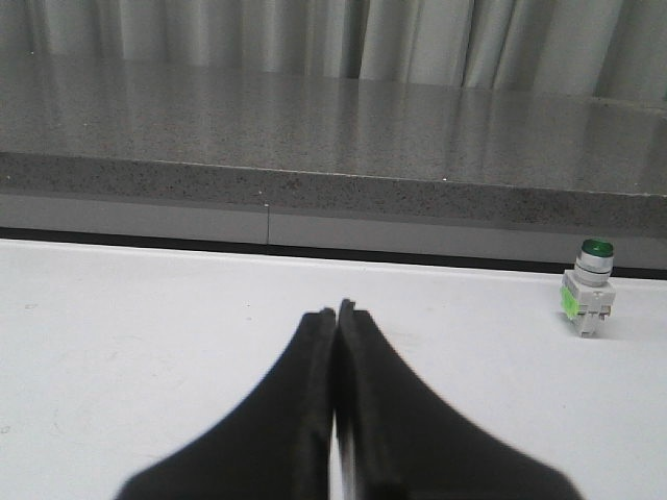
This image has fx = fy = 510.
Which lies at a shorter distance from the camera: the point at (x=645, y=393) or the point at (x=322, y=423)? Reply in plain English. Between the point at (x=645, y=393) and the point at (x=322, y=423), the one closer to the camera is the point at (x=322, y=423).
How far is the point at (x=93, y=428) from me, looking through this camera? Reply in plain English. The depth of the point at (x=93, y=428) is 32.5 cm.
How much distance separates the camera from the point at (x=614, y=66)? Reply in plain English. The range from the camera to the point at (x=614, y=66) is 107.9 cm.
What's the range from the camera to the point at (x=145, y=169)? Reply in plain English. Along the camera's viewing axis, the point at (x=145, y=169) is 50.5 cm out.
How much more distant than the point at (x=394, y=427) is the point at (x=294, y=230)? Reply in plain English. The point at (x=294, y=230) is more remote from the camera than the point at (x=394, y=427) by 47.1 cm.
